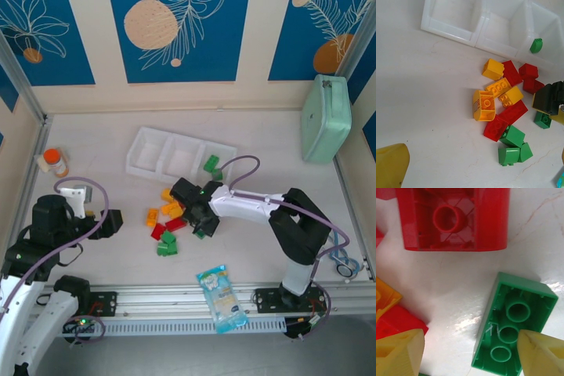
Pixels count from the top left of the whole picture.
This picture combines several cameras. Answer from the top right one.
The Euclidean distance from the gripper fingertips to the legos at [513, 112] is 25 cm.
